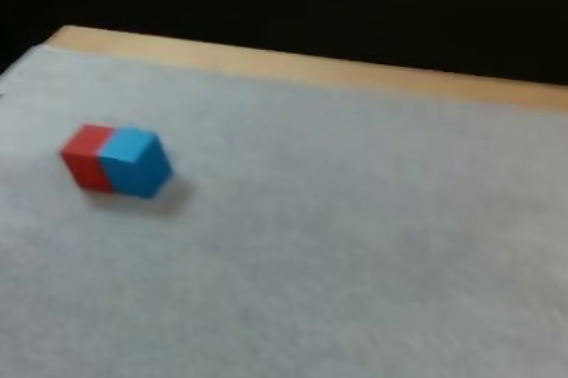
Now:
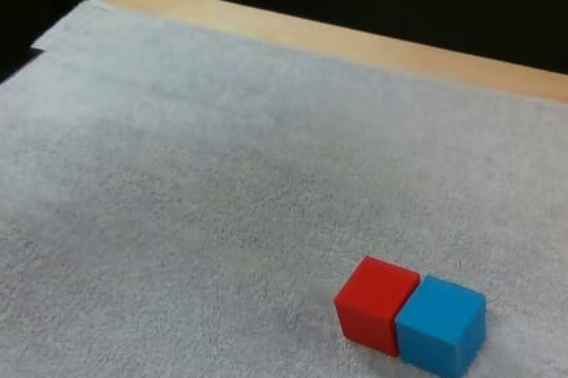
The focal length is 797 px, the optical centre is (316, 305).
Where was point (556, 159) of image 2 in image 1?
[484, 154]
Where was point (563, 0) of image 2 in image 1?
[485, 18]
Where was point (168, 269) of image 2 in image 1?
[135, 280]
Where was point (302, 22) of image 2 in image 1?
[244, 51]
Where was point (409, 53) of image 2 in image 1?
[345, 71]
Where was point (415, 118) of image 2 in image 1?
[354, 128]
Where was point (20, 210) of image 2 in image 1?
out of view
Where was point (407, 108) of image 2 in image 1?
[346, 119]
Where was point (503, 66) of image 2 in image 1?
[430, 76]
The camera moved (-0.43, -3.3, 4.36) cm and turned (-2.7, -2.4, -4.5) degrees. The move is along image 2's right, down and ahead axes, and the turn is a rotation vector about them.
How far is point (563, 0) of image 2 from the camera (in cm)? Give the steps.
Match in image 1: (485, 18)
Lens distortion: small
Corrected for the turn = (485, 18) rotated by (2.7, 2.4, 4.5) degrees = (548, -12)
Shift in x = 548 - 563 = -15 px
Pixels from centre = 548 - 316 = 232 px
Depth = (focal length * move right - pixels from centre * move ahead) / shift = (797 * (-0.43) - 232 * 4.36) / (-15) = (-342.71 - 1011.52) / (-15) = -1354.23 / (-15) = 90.3 cm
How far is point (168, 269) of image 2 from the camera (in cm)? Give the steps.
Match in image 1: (135, 280)
Lens distortion: small
Corrected for the turn = (135, 280) rotated by (2.7, 2.4, 4.5) degrees = (173, 230)
Shift in y = 230 - 269 = -39 px
Pixels from centre = 230 - 305 = -75 px
Depth = (focal length * move down - pixels from centre * move ahead) / shift = (797 * (-3.3) - (-75) * 4.36) / (-39) = (-2630.1 - (-327)) / (-39) = -2303.1 / (-39) = 59.1 cm
